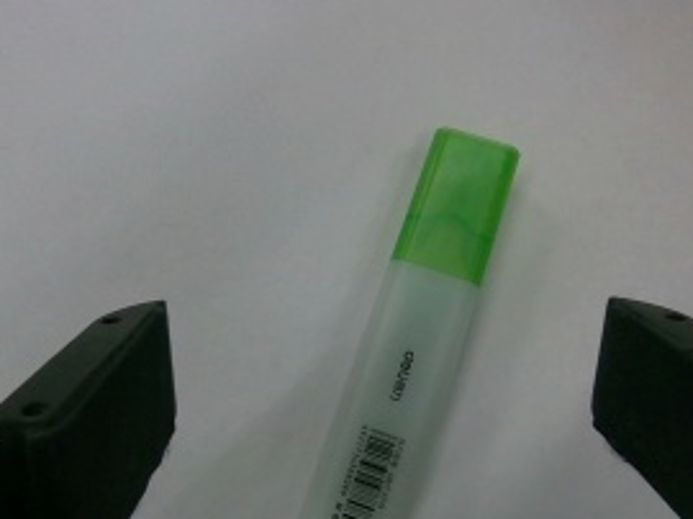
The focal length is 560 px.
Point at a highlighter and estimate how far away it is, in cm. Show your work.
Pixel: (381, 438)
Edges: (358, 351), (452, 384)
Apparent size = sqrt((452 - 358)^2 + (384 - 351)^2) = 100 px
Real size: about 2.5 cm
Distance from the camera = focal length * real size / apparent size = 560 * 2.5 / 100 = 14.0 cm
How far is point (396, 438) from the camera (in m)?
0.132
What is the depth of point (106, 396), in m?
0.074
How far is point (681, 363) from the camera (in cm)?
7.9
